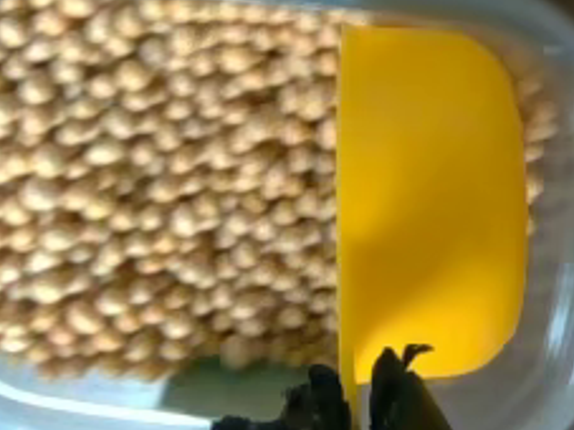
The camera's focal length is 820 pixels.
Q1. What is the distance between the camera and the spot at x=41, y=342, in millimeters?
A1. 200 mm

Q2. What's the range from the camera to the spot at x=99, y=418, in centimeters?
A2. 19.7 cm

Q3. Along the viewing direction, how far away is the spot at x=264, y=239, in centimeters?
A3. 19.7 cm

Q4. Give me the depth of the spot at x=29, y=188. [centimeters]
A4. 18.0 cm

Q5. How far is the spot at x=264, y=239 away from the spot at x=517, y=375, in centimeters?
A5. 6.7 cm

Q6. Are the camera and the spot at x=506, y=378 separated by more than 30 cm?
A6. No

